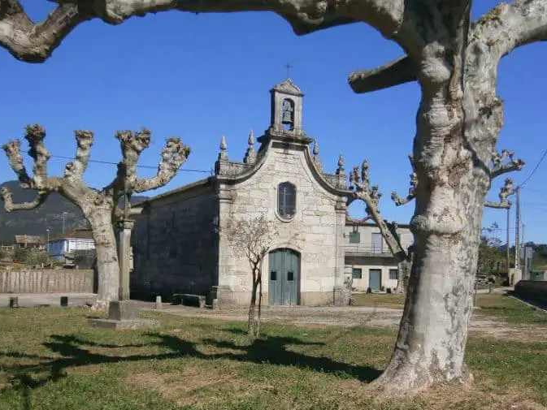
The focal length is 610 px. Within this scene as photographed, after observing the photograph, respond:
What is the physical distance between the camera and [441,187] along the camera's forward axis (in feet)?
22.0

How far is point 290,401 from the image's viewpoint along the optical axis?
6.35m

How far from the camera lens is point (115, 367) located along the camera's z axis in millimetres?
8435

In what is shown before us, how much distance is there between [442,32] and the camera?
6540 millimetres

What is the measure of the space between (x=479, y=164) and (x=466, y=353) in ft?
14.1

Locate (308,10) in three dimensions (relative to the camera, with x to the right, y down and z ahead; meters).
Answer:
(0.32, -1.80, 5.70)

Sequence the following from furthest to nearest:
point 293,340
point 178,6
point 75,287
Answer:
point 75,287, point 293,340, point 178,6

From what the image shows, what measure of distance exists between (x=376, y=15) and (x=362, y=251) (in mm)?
44808

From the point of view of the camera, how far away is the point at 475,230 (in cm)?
678

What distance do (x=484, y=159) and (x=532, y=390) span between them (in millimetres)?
2668

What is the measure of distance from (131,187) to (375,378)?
12.4 metres

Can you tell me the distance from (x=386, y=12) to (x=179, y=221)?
2257 cm

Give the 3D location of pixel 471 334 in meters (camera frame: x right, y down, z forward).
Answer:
(4.25, 2.79, 13.37)

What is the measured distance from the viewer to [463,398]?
6296 millimetres

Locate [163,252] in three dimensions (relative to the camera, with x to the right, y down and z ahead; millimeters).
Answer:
(-5294, 2314, 29330)

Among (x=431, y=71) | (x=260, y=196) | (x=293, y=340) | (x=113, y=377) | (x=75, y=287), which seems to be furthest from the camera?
(x=75, y=287)

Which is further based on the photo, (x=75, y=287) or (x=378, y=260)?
(x=378, y=260)

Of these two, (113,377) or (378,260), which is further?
(378,260)

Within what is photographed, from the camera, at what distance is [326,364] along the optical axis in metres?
8.45

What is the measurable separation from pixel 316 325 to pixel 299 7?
1146cm

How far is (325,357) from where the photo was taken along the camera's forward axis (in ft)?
30.2

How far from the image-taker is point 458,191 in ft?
22.1
